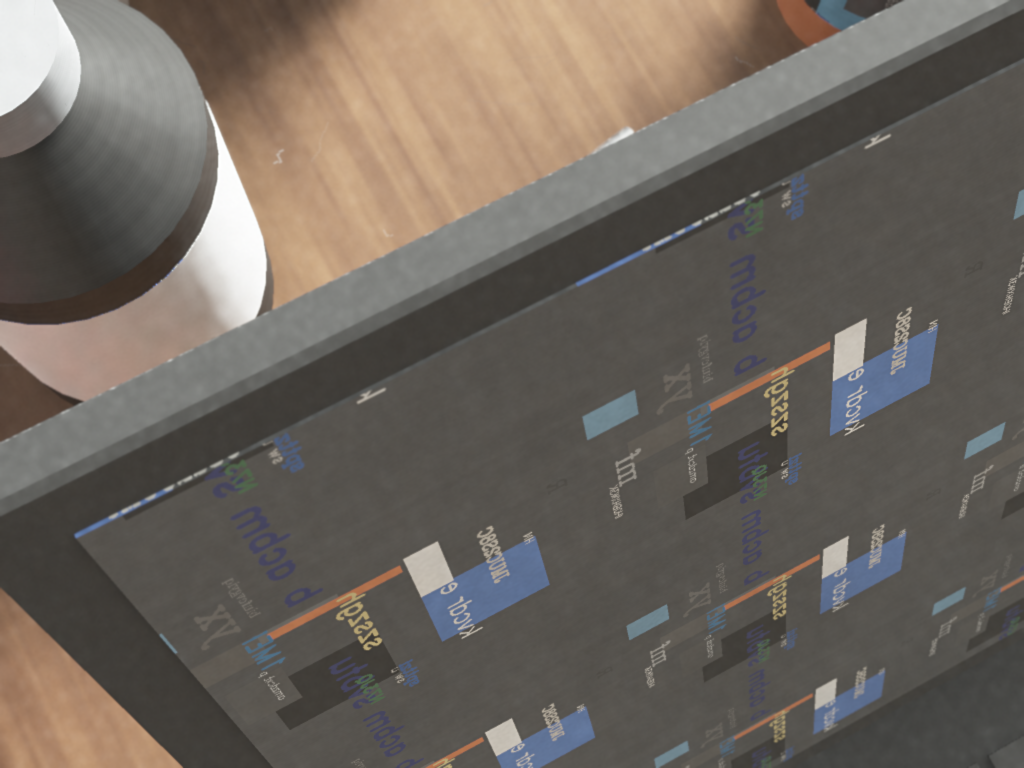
Find the depth of pixel [243, 308]. [centimeters] A rough figure will do.
Answer: Approx. 33 centimetres
Camera distance of pixel [969, 663] (centimeters)? A rough figure will do.
Answer: Approx. 33 centimetres
Work out how far pixel [236, 229] is from pixel [1021, 192]. [centimeters] A rough figure will do.
Answer: Approx. 17 centimetres
